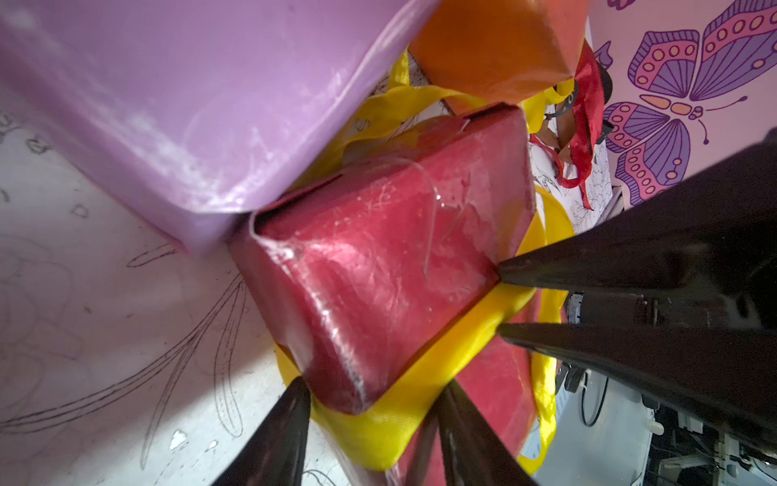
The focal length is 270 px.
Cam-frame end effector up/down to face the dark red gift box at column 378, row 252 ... up
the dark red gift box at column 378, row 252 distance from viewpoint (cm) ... 8
